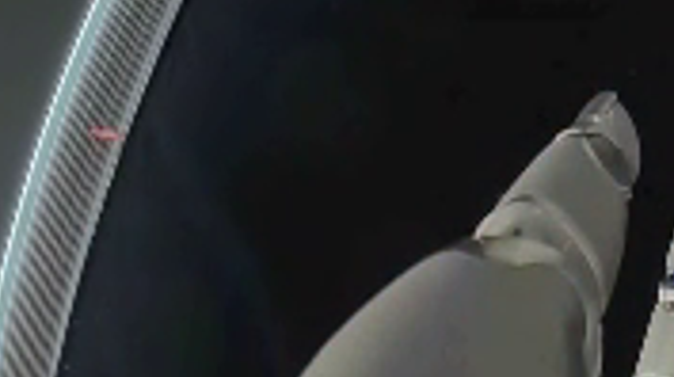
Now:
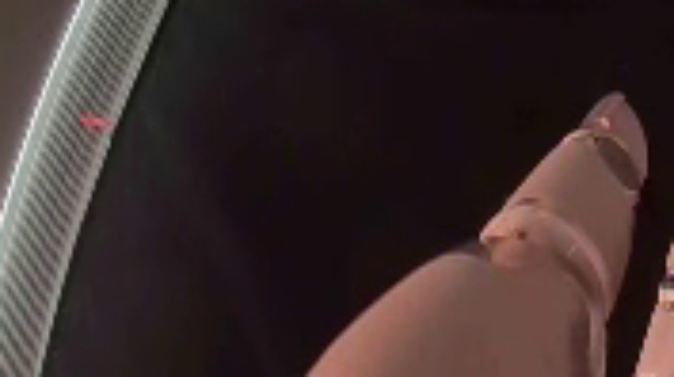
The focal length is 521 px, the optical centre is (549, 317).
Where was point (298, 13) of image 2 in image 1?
[304, 21]
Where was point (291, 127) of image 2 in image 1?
[298, 136]
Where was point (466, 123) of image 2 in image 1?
[472, 130]
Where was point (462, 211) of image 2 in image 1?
[467, 213]
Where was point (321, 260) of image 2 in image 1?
[329, 269]
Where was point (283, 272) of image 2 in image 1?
[291, 281]
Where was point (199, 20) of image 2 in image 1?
[206, 30]
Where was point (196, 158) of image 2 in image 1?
[203, 167]
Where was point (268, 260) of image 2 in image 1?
[276, 270]
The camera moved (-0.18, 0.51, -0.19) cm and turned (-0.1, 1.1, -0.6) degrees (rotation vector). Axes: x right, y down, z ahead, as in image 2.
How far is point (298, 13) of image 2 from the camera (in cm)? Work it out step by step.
In image 1: (304, 21)
Lens distortion: too large to triangulate
Depth by eye ~ 81.9 cm
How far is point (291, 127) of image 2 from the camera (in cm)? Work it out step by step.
In image 1: (298, 136)
Lens distortion: too large to triangulate
Depth by eye ~ 75.0 cm
